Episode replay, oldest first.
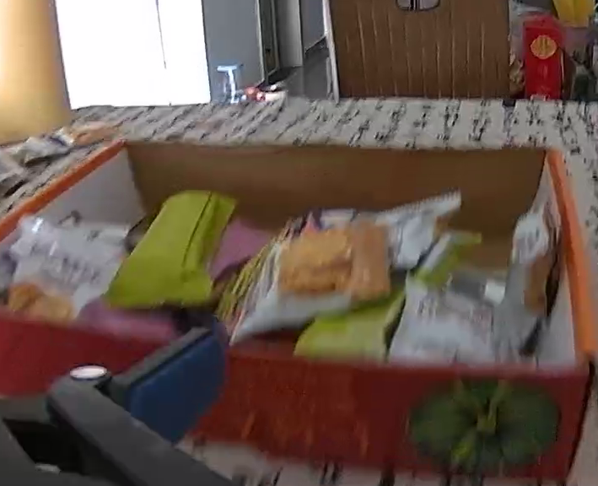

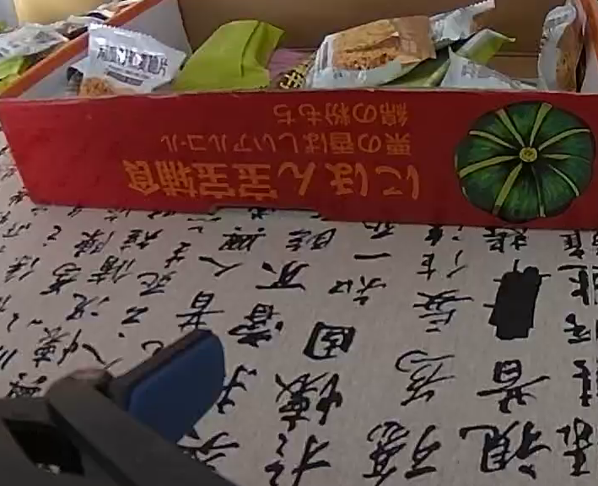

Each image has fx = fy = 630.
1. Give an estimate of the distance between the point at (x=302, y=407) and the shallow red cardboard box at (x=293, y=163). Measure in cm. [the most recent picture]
11.6 centimetres
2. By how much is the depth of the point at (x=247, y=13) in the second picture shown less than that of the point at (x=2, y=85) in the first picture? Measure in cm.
23.5 centimetres
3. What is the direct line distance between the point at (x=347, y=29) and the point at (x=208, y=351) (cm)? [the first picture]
118.2 centimetres
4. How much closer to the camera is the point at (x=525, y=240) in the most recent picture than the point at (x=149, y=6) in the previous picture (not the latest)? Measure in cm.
255.9 centimetres
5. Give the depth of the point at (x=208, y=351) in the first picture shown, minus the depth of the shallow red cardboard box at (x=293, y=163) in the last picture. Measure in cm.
-15.7 centimetres
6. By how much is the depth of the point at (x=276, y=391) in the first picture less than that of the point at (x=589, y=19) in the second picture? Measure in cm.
6.1 centimetres
